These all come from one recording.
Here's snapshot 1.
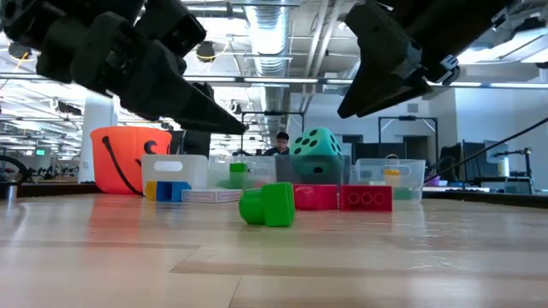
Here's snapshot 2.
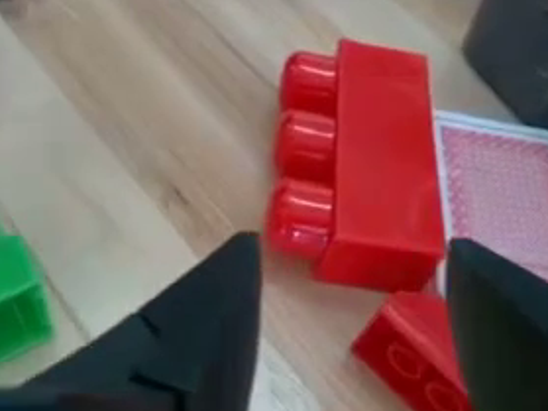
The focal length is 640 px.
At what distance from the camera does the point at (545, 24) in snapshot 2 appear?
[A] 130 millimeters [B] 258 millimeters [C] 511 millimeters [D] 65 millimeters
[B] 258 millimeters
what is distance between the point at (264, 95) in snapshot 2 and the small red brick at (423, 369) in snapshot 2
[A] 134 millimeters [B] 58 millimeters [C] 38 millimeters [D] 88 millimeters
[A] 134 millimeters
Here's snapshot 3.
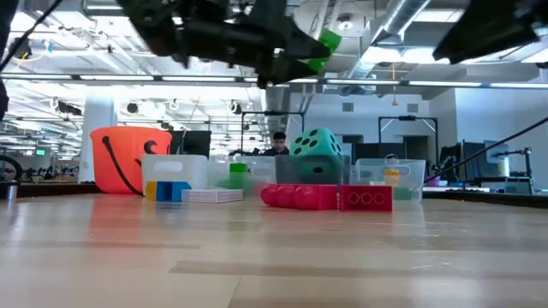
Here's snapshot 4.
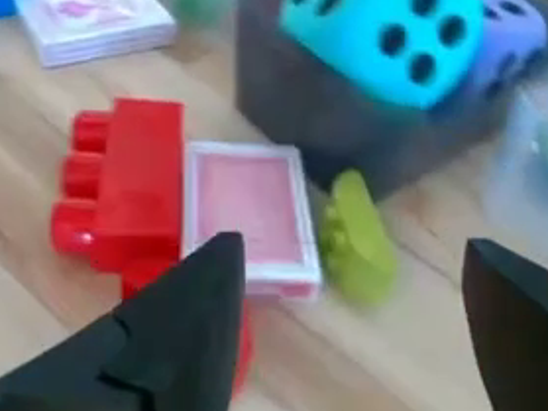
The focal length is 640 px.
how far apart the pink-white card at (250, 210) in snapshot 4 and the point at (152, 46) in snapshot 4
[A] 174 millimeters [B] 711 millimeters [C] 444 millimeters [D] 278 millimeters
[A] 174 millimeters
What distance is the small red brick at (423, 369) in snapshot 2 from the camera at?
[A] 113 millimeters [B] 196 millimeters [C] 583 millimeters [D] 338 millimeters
[B] 196 millimeters
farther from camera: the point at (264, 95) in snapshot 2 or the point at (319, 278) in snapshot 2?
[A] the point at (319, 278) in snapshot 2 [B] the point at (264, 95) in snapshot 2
[B] the point at (264, 95) in snapshot 2
